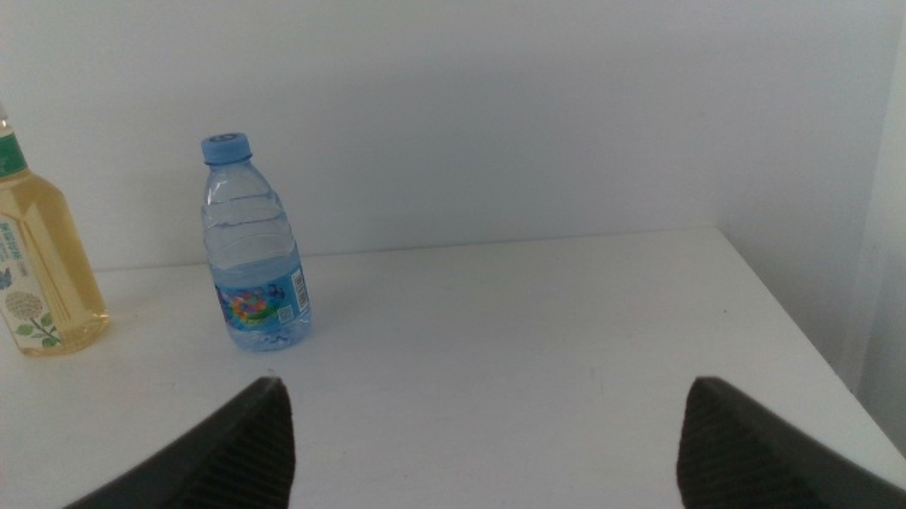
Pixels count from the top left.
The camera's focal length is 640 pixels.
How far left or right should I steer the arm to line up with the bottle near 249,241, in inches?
6 to the left

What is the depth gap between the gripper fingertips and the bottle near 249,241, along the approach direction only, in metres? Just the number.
0.35

